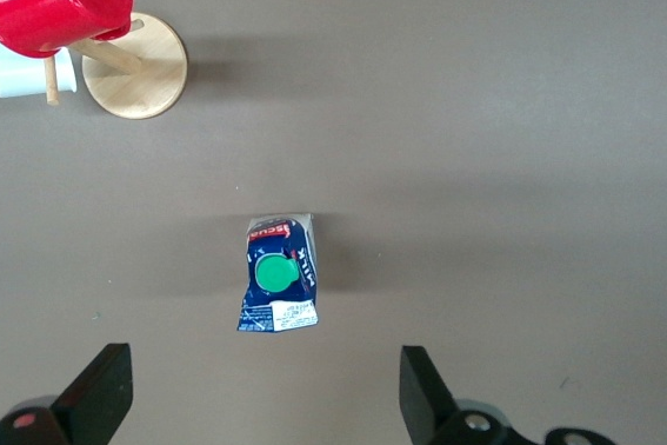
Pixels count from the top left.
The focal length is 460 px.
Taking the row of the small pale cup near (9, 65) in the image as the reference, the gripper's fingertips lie below it.
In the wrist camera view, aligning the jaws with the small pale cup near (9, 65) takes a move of 23.5 cm left and 15.8 cm up.
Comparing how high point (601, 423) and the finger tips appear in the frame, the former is lower.
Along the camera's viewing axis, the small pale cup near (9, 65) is 38.9 cm out.
